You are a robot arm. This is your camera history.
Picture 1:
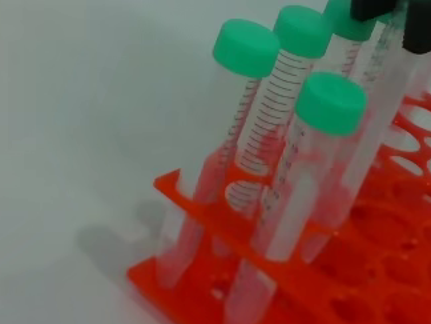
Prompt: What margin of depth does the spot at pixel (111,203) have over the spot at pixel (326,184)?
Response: 0.091m

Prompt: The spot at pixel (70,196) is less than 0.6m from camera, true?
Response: yes

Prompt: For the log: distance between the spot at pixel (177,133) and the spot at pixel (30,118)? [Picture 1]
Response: 0.077m

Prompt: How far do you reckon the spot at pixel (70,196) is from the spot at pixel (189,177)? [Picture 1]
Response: 0.088m

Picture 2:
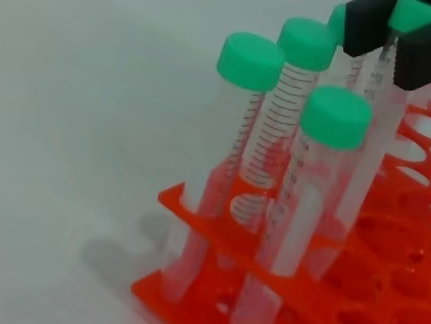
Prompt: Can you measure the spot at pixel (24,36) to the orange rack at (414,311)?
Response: 0.288m

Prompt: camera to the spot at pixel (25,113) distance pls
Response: 0.406m

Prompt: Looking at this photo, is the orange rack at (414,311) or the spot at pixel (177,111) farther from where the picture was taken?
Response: the spot at pixel (177,111)

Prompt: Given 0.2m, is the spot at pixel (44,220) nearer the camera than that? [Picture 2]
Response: no

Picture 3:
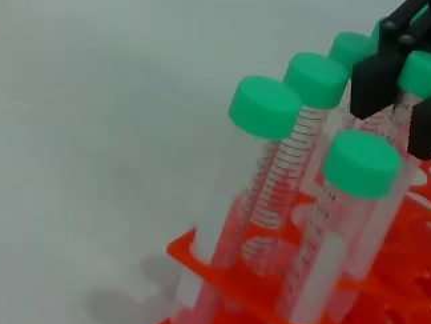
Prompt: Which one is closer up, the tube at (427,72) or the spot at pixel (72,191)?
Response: the tube at (427,72)

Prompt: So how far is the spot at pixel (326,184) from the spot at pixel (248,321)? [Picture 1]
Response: 0.056m

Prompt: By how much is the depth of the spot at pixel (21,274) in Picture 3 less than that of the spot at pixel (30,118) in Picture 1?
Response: 0.072m

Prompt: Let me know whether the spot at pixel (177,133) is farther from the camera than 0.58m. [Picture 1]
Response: no

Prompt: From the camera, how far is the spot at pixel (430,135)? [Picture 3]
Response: 0.262m

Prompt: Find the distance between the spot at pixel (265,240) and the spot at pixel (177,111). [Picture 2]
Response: 0.190m

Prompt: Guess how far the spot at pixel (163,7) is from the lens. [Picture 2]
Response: 0.564m

